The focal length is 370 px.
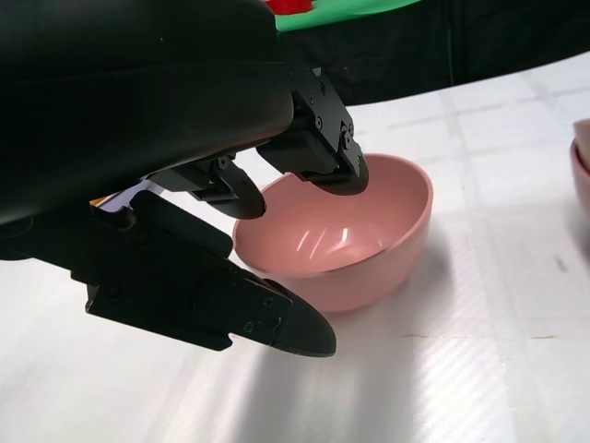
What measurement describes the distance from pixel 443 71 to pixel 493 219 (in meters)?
0.515

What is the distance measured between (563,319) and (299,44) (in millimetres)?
621

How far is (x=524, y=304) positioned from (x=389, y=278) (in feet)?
0.238

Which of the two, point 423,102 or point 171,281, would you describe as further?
point 423,102

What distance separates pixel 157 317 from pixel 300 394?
0.382 feet

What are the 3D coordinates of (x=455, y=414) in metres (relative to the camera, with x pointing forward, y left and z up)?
(0.152, -0.065, -0.081)

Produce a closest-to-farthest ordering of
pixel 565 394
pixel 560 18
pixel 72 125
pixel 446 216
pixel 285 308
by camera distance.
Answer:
pixel 72 125 < pixel 285 308 < pixel 565 394 < pixel 446 216 < pixel 560 18

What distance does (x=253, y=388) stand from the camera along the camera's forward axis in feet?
0.630

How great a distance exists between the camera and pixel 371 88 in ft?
2.204

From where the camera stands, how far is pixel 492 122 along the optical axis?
1.127ft

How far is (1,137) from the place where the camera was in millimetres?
47

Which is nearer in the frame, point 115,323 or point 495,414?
point 495,414

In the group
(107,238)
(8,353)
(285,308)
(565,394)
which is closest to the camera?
(107,238)

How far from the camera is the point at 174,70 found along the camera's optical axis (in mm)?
62

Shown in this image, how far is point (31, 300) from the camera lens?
33.7 cm

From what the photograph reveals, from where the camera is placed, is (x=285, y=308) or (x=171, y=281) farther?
(x=285, y=308)

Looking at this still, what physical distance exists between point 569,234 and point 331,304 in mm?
147

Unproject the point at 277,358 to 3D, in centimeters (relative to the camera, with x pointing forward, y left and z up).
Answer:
(20.2, 1.2, -7.6)

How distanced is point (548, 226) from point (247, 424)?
0.206 metres

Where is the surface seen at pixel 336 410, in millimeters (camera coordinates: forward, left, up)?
(169, -17, -88)

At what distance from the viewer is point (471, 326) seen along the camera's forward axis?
18.2 cm

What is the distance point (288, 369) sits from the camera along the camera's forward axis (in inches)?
7.66

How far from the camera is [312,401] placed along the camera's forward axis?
0.176m
